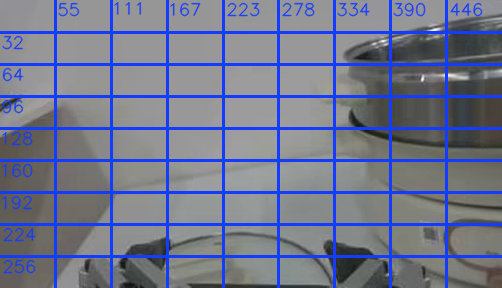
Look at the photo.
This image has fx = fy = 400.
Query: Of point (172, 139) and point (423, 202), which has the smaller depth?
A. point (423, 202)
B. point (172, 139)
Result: A. point (423, 202)
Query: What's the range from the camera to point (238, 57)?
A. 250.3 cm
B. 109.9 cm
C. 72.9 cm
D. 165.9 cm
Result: C. 72.9 cm
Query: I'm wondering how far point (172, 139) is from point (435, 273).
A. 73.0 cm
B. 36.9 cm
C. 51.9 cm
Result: C. 51.9 cm
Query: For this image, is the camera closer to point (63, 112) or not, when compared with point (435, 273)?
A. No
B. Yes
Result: A. No
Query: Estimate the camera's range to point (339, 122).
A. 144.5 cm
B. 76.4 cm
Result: B. 76.4 cm
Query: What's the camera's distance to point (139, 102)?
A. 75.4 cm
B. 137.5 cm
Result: A. 75.4 cm
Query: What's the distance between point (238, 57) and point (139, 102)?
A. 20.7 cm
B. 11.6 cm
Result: A. 20.7 cm
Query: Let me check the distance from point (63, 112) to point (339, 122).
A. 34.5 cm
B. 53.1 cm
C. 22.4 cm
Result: B. 53.1 cm
